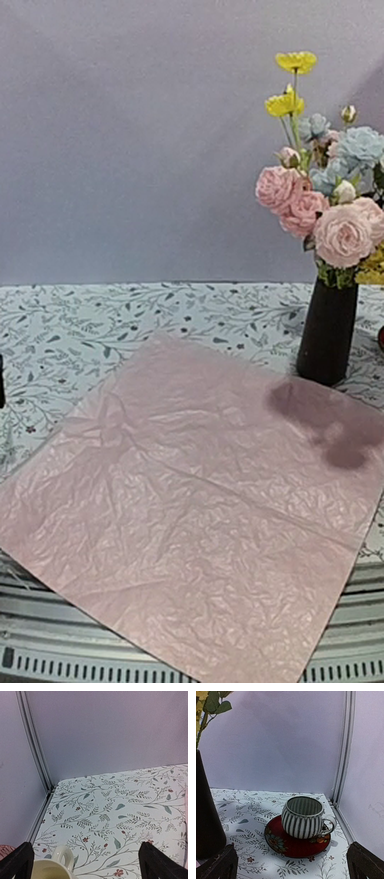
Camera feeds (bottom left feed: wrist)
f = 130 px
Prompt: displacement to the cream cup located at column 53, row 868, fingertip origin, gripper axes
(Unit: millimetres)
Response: 48 mm to the left, then 99 mm down, then 34 mm forward

